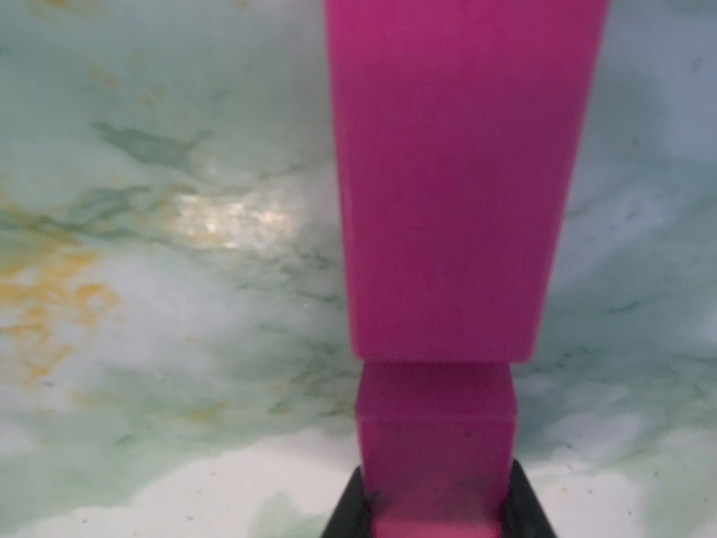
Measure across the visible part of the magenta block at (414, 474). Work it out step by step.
Real span ≈ 2.7 cm
Endpoints: (364, 474), (508, 476)
Span in pixels = √((508 − 364)² + (476 − 474)²) = 144 px
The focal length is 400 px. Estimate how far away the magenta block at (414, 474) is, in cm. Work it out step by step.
Distance = focal length × real span / span in pixels = 400 × 2.7 / 144 = 7.5 cm
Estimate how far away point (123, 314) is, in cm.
7.5
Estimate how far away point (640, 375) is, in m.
0.086
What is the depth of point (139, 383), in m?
0.084
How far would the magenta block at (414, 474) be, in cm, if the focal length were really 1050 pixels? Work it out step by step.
Distance = focal length × real span / span in pixels = 1050 × 2.7 / 144 = 19.7 cm
